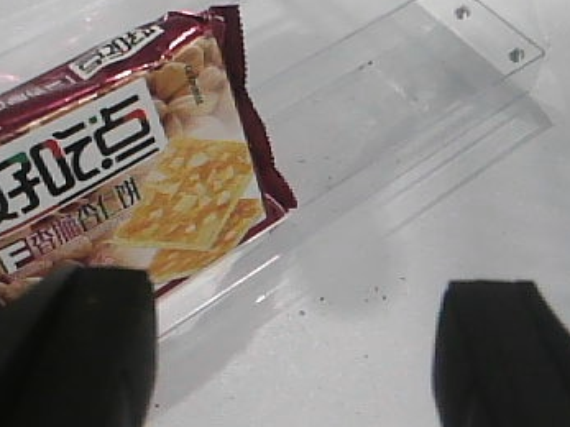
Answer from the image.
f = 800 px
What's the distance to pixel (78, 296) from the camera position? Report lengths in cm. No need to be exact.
11 cm
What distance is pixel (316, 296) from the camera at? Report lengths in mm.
396 mm
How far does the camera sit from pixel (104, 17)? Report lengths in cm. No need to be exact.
51 cm
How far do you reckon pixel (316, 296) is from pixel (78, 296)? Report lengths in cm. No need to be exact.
29 cm
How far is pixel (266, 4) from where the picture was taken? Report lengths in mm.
510 mm
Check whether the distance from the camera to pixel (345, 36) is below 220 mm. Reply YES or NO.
NO
